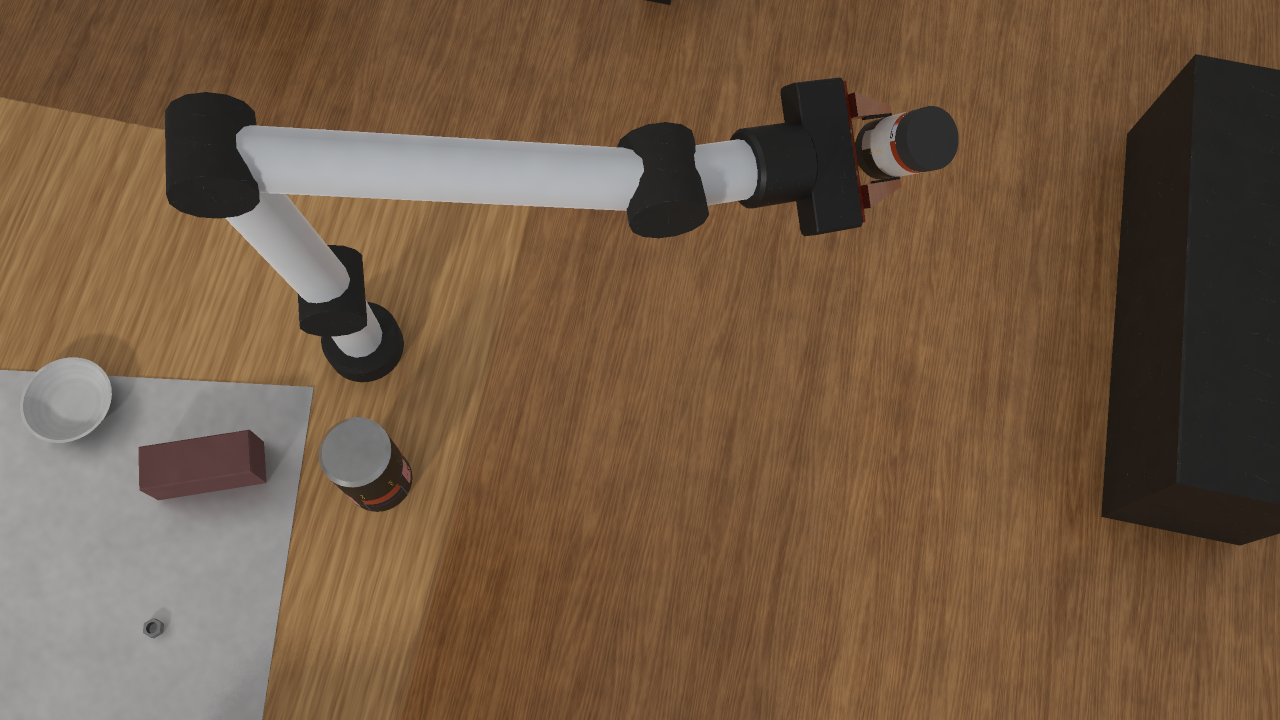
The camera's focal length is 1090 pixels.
- What distance is the can at (x=365, y=464) from the camera at? In centimeters, please.
- approx. 99.0 cm
- Camera distance of the nut at (x=149, y=624)? In centimeters, please.
- approx. 105.0 cm
- By how much does the camera's distance to pixel (x=773, y=227) exceed its distance to the bottle at (x=907, y=143)? In centimeters, please.
- approx. 135.5 cm
